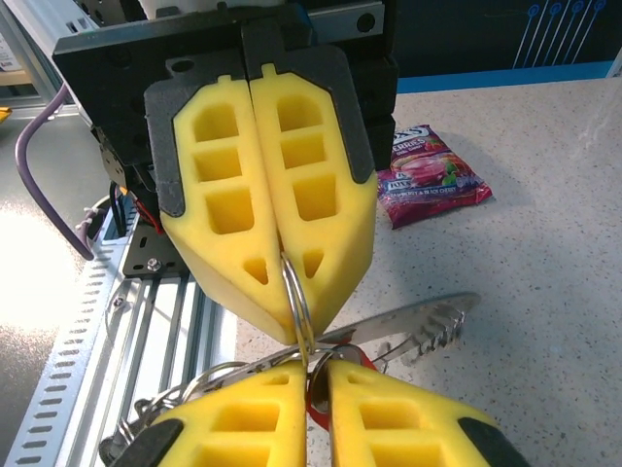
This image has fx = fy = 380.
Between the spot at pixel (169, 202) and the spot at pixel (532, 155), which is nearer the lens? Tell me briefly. The nearer one is the spot at pixel (169, 202).
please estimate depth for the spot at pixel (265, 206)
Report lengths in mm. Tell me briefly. Depth: 86 millimetres.
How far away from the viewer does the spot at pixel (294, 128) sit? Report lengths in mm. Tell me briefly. It's roughly 101 millimetres from the lens.
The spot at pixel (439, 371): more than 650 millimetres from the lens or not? No
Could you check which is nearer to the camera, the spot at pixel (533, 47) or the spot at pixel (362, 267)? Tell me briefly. The spot at pixel (362, 267), it seems.
